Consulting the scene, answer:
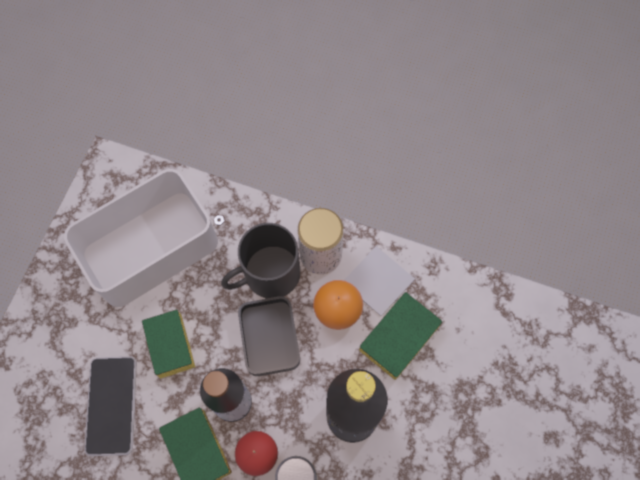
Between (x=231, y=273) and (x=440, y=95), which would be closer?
(x=231, y=273)

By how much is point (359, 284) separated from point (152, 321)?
316 millimetres

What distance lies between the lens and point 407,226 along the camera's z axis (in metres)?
2.063

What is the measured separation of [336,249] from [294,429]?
269 mm

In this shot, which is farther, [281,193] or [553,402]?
[281,193]

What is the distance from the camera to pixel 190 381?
3.667ft

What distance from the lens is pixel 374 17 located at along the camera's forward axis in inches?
90.09

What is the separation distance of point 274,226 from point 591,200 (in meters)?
1.288

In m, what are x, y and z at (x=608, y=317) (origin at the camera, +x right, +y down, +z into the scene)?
(0.439, 0.118, 1.144)

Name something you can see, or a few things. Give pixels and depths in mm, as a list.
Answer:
- can (320, 240): 1060 mm
- tray (268, 336): 1136 mm

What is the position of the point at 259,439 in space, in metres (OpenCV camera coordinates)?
(-0.083, 0.275, 1.038)

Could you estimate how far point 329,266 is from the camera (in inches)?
44.71

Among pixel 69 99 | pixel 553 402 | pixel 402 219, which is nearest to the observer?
pixel 553 402

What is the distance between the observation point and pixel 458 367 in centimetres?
112.1

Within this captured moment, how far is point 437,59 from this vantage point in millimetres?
2238

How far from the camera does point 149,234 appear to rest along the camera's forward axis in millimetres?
1192

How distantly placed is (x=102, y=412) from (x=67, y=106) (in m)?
1.341

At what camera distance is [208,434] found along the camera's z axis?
105.4 cm
